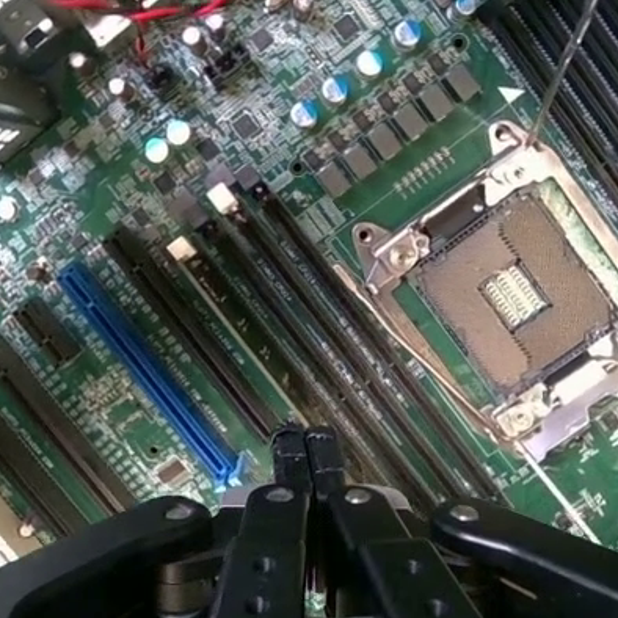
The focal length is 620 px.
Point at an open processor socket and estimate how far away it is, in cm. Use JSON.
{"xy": [524, 294], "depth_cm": 20.9}
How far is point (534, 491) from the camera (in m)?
0.217
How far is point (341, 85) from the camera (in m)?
0.196
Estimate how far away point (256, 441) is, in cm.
21.7
